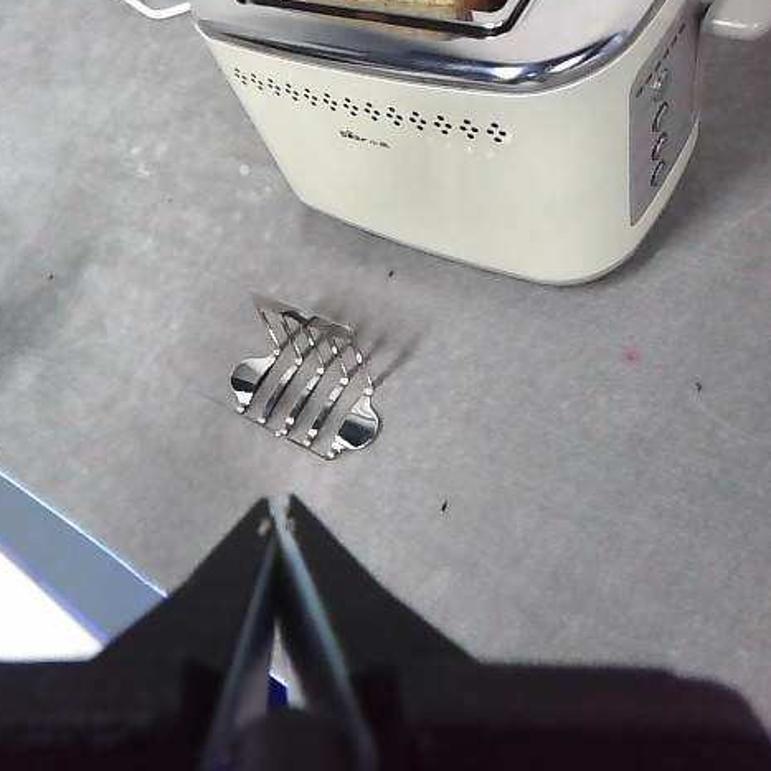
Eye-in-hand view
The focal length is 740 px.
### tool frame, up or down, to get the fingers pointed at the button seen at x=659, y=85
Up.

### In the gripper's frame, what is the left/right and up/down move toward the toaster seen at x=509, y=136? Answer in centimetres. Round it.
Right by 10 centimetres, up by 5 centimetres.

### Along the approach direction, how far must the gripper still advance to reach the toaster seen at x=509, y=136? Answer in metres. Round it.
Roughly 0.25 metres.

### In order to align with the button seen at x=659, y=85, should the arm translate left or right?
Right.

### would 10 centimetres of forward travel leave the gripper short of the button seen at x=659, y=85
Yes.

